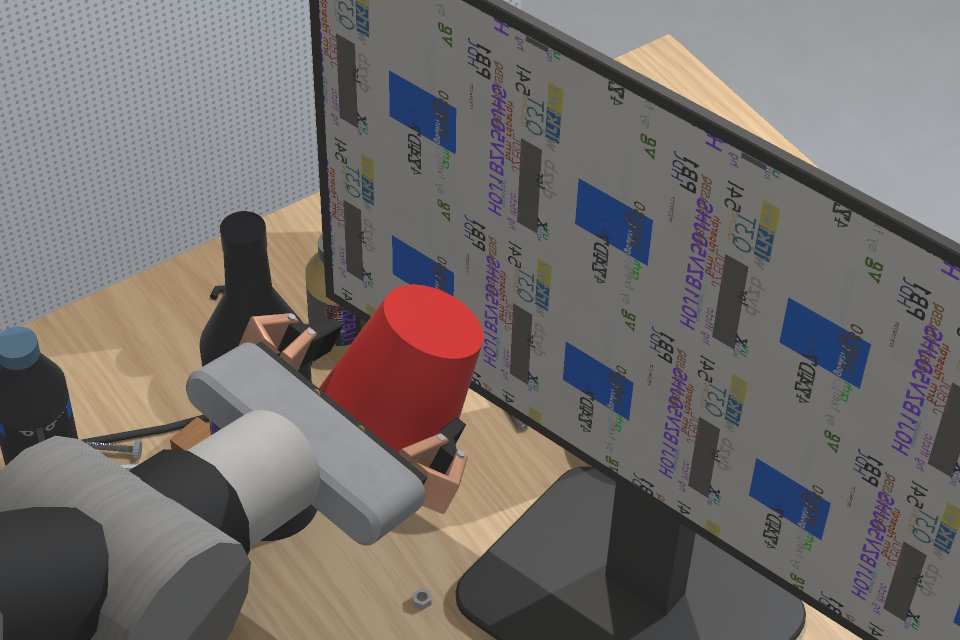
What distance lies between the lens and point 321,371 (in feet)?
5.351

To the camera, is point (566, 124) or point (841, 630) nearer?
point (566, 124)

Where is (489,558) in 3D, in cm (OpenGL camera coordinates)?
(0.7, -17.8, -150.1)

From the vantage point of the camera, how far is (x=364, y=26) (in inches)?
49.66

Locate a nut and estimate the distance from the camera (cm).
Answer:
[422,603], 147.7 cm

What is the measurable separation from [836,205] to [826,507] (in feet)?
0.803

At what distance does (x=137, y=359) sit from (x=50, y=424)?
0.576 ft

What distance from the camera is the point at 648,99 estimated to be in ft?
3.702

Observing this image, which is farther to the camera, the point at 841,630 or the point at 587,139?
the point at 841,630

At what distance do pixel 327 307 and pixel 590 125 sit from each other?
472mm

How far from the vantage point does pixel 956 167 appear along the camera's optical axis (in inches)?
107.26

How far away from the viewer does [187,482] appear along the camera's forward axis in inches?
39.84

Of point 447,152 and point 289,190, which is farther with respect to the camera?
point 289,190

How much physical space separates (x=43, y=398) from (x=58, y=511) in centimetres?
51.6

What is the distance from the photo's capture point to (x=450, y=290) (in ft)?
4.523

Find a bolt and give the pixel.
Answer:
(120, 448)

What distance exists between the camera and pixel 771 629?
1465 millimetres

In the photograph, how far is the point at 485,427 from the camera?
5.236ft

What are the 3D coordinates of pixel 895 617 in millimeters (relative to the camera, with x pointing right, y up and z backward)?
(262, -187, -1268)
